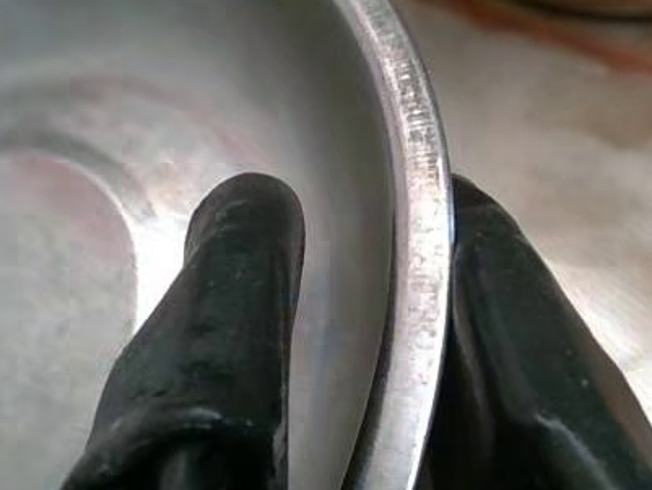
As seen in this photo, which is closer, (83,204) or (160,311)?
(160,311)

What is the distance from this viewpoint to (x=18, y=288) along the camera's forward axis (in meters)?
0.124

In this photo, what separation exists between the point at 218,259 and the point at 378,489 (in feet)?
0.094

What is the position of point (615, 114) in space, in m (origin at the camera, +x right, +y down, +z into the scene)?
(0.054, -0.024, 0.123)

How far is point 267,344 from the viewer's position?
0.196ft

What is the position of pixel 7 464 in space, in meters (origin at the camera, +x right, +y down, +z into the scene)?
(-0.053, 0.036, 0.106)

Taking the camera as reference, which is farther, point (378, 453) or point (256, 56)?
point (256, 56)

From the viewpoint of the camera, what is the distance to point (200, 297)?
6.5 cm

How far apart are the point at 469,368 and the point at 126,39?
11.7cm

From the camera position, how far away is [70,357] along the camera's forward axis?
0.373 feet

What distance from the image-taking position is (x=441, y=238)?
0.235ft

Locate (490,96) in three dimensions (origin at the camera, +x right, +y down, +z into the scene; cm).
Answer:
(3.3, -2.9, 13.1)

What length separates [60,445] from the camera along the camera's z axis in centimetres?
10.6

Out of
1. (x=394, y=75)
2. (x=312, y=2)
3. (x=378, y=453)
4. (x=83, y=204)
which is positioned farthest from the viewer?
(x=83, y=204)

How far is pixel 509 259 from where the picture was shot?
74 mm

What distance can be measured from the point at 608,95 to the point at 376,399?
0.090 metres

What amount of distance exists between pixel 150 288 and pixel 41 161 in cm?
4.6

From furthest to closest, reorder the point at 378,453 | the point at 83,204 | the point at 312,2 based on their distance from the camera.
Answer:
the point at 83,204 > the point at 312,2 > the point at 378,453

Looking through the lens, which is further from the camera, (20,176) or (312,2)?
(20,176)

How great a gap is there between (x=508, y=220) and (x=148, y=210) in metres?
0.071

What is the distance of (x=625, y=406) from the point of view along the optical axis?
6.1 centimetres

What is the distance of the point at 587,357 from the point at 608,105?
77 mm

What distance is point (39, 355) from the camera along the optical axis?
0.115m
